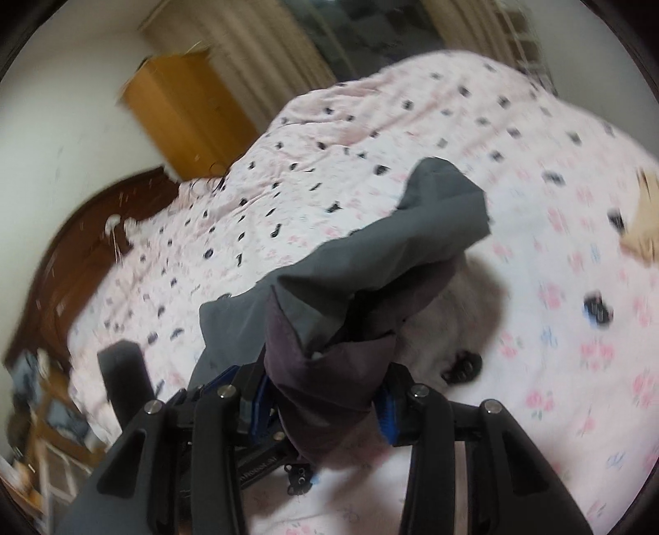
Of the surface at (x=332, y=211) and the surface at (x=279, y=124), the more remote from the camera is the surface at (x=279, y=124).
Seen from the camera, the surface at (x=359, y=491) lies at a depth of 120 mm.
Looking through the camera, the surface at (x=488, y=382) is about 135 mm away.
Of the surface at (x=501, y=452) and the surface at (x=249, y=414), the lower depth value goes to the surface at (x=501, y=452).
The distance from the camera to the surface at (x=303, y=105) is 719 mm.
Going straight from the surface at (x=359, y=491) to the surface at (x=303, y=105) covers 943 mm.
